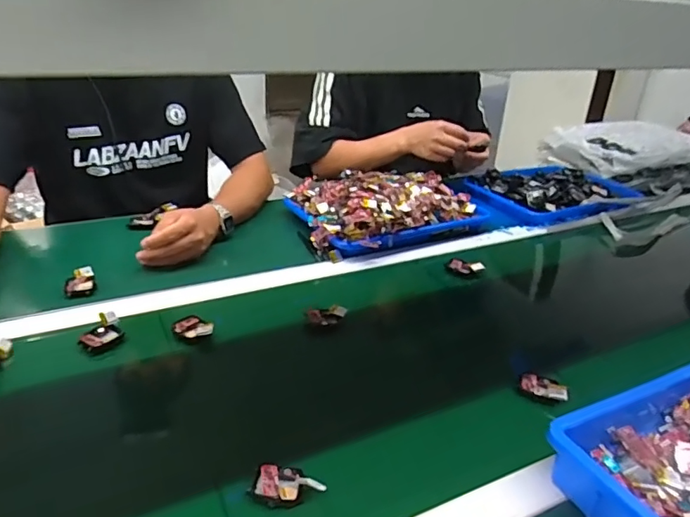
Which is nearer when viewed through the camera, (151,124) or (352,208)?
(352,208)

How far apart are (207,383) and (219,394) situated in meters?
0.05

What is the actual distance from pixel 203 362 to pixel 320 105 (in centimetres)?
72.4

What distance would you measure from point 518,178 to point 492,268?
1543 mm

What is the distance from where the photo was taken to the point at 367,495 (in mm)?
788

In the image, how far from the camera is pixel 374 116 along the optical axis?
1.20 meters

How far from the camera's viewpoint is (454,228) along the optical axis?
0.94 m

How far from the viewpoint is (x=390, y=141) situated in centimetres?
112.9

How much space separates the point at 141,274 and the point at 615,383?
3.424 ft

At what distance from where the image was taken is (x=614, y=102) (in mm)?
2287

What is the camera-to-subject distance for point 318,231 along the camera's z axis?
0.86m

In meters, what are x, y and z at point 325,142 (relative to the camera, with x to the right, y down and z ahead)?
(-0.044, -0.259, 1.177)

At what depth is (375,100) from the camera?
1.18 meters

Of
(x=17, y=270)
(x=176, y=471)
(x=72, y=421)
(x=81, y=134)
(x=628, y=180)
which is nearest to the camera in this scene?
(x=17, y=270)

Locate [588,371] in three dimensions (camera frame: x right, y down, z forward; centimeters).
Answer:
(58.7, 27.4, 126.6)

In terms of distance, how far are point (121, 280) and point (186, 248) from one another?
148 mm

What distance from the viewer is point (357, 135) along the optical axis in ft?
3.96

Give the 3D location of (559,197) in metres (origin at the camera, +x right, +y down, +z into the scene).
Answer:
(0.446, -0.128, 1.091)

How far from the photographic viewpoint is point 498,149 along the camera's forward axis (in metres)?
2.52

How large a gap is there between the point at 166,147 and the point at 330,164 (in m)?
0.36

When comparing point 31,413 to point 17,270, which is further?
point 31,413

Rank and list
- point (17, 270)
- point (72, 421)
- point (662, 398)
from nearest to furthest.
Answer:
point (662, 398) < point (17, 270) < point (72, 421)

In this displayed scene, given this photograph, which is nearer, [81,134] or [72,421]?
[81,134]
